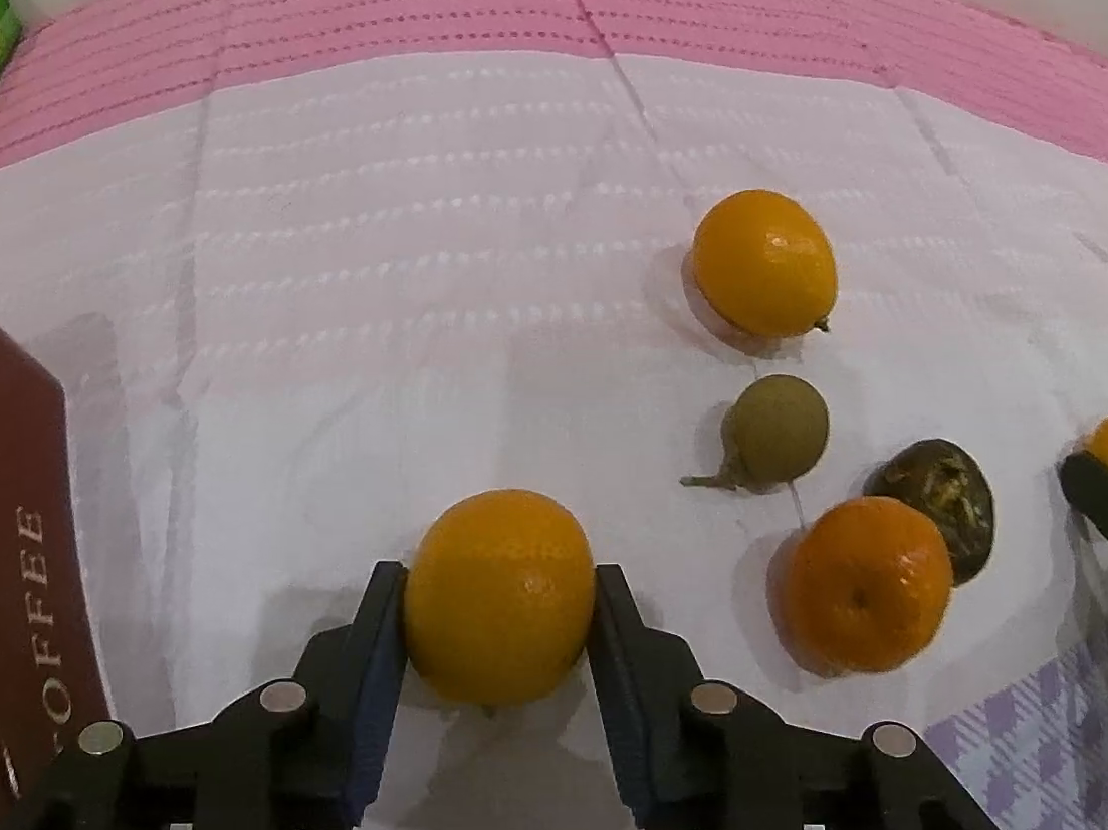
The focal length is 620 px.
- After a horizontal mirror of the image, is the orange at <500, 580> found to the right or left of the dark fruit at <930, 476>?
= right
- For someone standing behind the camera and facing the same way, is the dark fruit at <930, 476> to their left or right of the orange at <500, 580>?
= right
